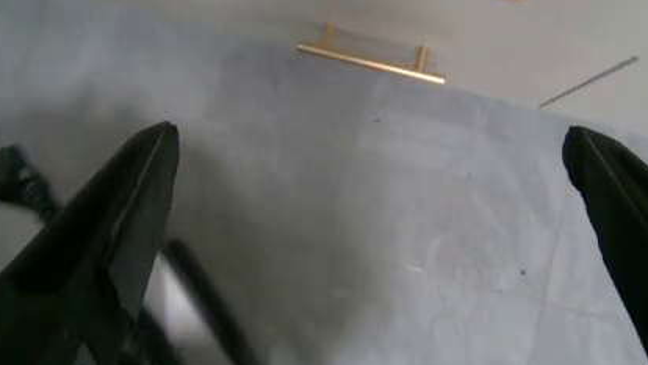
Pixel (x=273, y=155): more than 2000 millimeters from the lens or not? No
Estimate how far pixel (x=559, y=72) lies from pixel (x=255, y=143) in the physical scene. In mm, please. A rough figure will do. 384
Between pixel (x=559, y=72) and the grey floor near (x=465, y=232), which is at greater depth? grey floor near (x=465, y=232)
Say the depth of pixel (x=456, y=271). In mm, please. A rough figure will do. 651
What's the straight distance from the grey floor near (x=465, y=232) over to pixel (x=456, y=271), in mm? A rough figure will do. 51
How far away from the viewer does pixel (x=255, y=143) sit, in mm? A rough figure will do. 686
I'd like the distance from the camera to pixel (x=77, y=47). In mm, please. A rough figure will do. 714
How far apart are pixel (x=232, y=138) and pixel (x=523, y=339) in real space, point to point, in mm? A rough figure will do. 453
